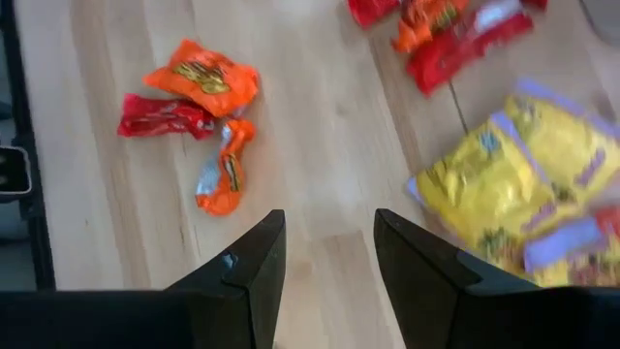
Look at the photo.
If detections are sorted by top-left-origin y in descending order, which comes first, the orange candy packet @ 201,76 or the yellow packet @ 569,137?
The yellow packet.
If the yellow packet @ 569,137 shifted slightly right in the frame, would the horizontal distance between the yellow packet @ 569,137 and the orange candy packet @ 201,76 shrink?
No.
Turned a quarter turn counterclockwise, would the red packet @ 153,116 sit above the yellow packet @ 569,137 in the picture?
No.
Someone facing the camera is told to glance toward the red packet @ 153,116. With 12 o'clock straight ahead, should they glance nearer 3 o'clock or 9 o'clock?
3 o'clock.
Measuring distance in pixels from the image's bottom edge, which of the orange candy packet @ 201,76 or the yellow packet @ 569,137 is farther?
The orange candy packet.
